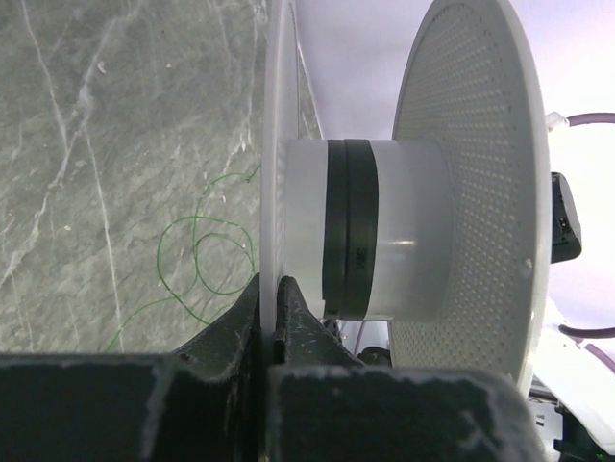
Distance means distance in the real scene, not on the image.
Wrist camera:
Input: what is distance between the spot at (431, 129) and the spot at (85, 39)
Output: 310 millimetres
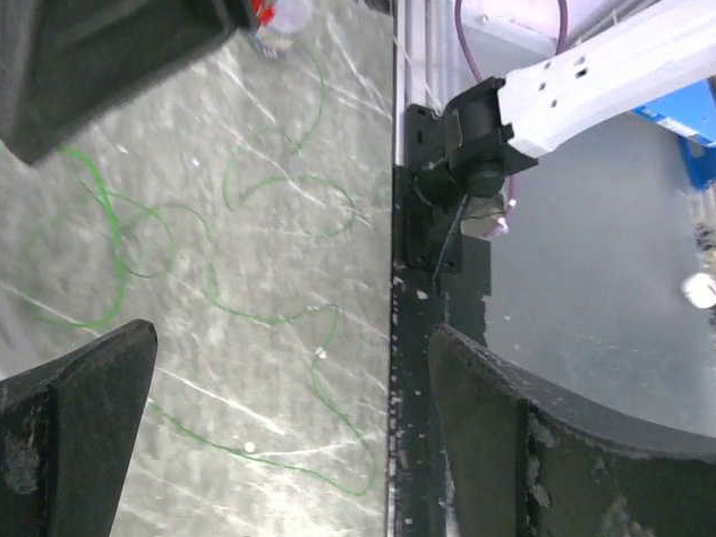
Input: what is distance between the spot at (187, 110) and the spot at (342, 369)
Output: 295 millimetres
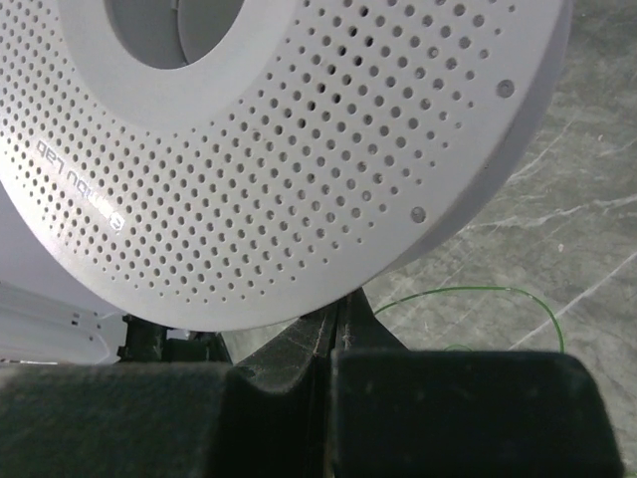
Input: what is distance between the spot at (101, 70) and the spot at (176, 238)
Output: 55 millimetres
